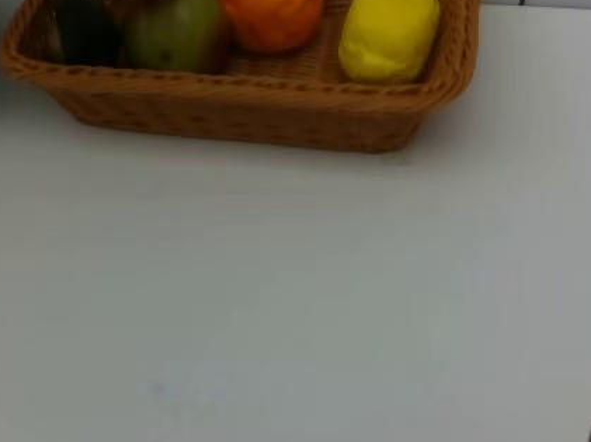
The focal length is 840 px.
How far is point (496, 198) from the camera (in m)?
0.513
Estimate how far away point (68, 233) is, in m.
0.526
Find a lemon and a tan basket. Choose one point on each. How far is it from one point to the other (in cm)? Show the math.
Lemon: at (389, 31), depth ~ 52.5 cm
Tan basket: at (296, 100), depth ~ 48.7 cm
Offset in the image plane ~ 7.8 cm
Depth offset = 52.5 - 48.7 = 3.8 cm
Straight-line distance = sqrt(offset in the image plane**2 + depth offset**2) = sqrt(7.8**2 + 3.8**2) = 8.7 cm
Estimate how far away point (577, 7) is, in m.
0.636
